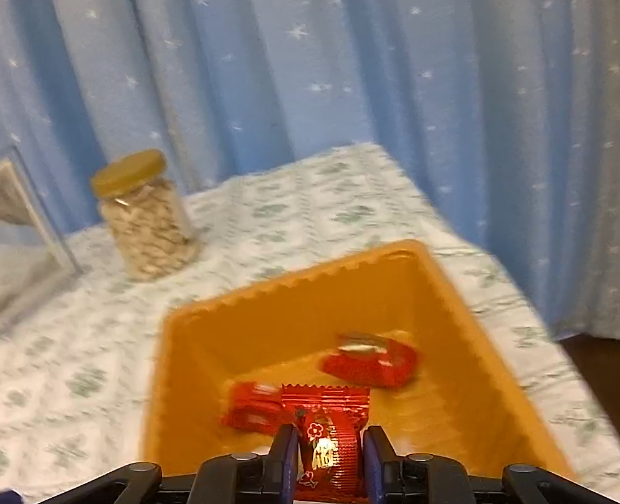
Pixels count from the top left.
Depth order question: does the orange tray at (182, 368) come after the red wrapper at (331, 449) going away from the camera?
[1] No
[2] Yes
2
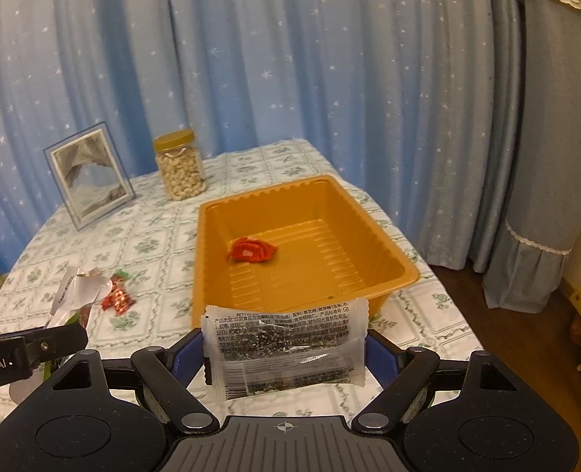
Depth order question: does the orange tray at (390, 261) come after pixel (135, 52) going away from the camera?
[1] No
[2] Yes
1
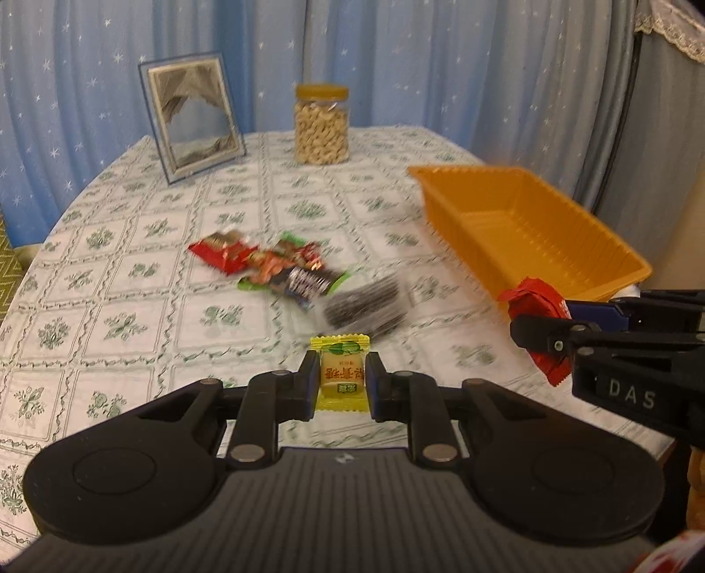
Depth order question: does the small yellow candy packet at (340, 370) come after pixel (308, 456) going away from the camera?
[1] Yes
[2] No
1
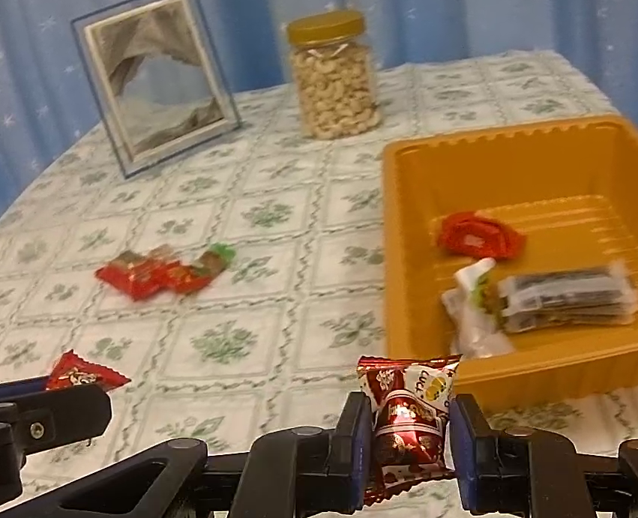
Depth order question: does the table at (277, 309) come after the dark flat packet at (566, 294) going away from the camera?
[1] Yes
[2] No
1
